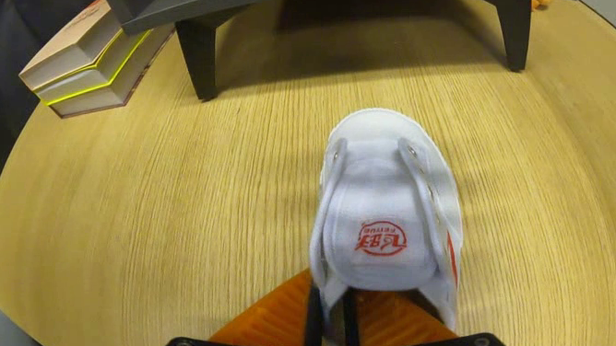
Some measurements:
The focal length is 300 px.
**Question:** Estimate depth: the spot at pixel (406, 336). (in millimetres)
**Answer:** 85

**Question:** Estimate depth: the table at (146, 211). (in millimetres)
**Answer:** 218

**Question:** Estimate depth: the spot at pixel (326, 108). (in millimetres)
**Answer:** 237

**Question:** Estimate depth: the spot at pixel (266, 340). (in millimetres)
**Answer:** 89

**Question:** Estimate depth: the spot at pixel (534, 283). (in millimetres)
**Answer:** 134

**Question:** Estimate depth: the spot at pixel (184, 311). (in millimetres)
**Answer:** 168

